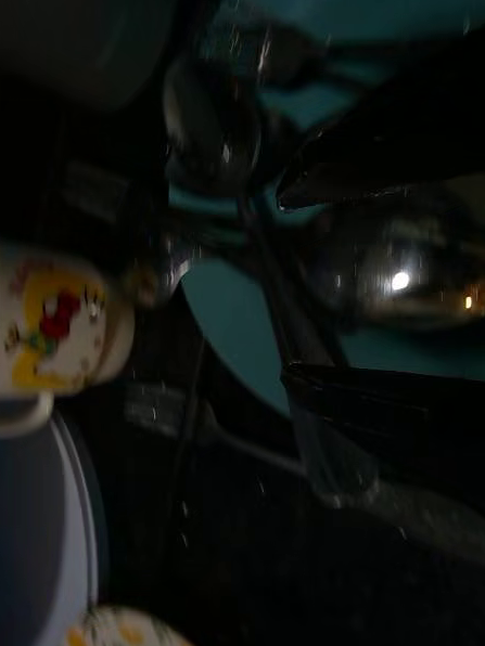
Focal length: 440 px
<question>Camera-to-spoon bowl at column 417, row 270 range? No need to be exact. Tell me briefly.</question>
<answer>Around 135 mm.</answer>
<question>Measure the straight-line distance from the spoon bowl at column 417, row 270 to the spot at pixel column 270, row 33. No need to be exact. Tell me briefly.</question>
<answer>124 mm</answer>
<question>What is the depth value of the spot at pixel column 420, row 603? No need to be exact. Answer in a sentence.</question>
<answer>Its depth is about 149 mm.</answer>
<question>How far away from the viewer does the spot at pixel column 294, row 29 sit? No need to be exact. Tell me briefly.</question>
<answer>Somewhere near 181 mm.</answer>
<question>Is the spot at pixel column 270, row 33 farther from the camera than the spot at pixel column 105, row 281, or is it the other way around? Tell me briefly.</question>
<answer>The spot at pixel column 105, row 281.</answer>
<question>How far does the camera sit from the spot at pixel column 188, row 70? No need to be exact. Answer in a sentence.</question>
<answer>Its depth is about 191 mm.</answer>
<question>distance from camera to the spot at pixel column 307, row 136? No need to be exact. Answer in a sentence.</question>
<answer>The spot at pixel column 307, row 136 sits about 175 mm away.</answer>
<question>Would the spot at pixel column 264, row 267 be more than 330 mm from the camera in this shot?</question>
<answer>No.</answer>
